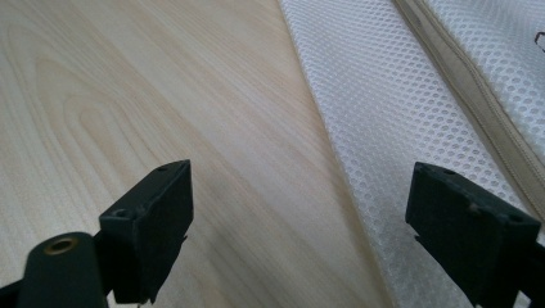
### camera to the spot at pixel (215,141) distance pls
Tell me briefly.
Approximately 0.134 meters.

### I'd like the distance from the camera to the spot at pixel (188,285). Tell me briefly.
0.103 meters.

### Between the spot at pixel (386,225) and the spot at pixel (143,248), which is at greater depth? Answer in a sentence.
The spot at pixel (386,225) is further away.

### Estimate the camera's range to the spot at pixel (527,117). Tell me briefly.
Estimated at 0.112 meters.

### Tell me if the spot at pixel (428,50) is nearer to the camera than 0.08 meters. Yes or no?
No.

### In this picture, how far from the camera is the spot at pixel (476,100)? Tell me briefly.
Estimated at 0.127 meters.

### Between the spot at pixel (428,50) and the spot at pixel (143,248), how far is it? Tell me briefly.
Looks like 0.160 meters.

